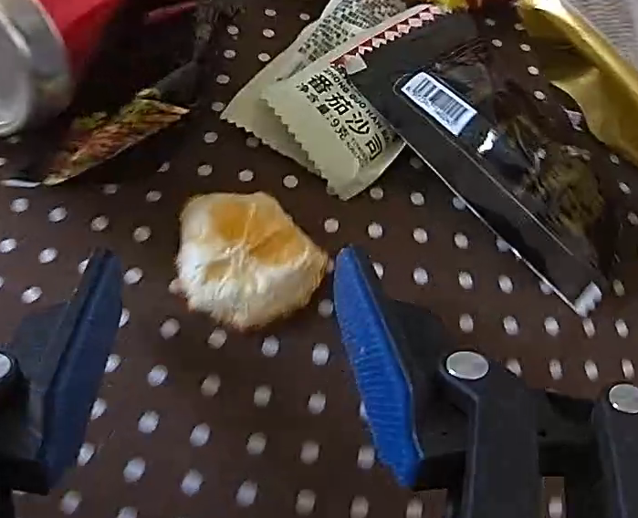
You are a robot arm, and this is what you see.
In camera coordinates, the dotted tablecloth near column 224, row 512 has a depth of 110 mm.
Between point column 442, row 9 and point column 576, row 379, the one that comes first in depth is point column 576, row 379.
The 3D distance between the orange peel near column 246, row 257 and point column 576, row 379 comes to 89 mm.
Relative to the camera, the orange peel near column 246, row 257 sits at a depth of 130 mm.
